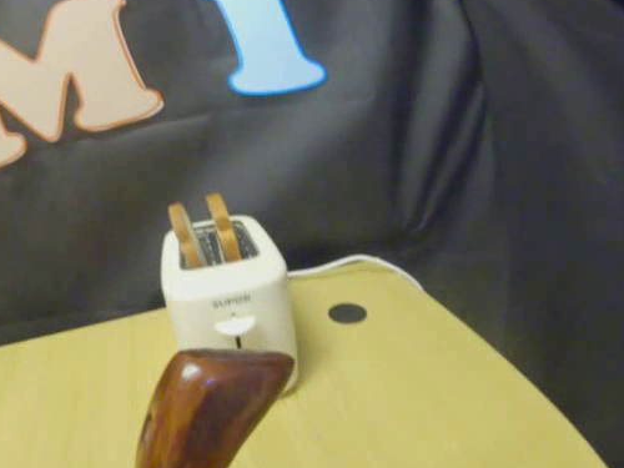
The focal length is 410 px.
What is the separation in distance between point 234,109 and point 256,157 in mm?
102

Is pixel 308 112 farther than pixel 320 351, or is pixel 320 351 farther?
pixel 308 112

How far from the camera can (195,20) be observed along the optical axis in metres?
0.585

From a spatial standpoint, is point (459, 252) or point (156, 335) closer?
point (156, 335)

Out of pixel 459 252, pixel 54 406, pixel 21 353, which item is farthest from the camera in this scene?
pixel 459 252

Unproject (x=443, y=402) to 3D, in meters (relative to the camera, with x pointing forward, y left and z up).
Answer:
(0.393, -0.159, -0.191)

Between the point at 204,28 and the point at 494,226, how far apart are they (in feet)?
2.306

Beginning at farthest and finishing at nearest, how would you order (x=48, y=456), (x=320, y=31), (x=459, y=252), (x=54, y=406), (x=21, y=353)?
(x=459, y=252)
(x=320, y=31)
(x=21, y=353)
(x=54, y=406)
(x=48, y=456)

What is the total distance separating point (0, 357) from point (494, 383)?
73.1cm

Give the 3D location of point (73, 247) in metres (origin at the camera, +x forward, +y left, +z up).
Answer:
(0.614, 0.413, -0.014)

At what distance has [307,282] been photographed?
67.5 cm

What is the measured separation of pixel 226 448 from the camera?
3.02 inches

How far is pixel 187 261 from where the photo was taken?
0.414 meters

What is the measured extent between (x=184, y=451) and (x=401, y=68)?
2.584 ft

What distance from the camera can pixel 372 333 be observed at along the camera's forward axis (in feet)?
1.714

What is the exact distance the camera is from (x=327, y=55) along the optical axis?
667mm

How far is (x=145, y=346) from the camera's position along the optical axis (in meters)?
0.504

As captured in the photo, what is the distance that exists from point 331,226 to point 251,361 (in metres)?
0.663

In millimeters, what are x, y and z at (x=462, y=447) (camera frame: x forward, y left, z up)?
(331, -171, -217)

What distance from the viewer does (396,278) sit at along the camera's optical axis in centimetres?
67.6

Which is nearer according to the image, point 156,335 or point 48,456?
point 48,456

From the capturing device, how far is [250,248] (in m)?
0.439

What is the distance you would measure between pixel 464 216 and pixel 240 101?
50.4 centimetres
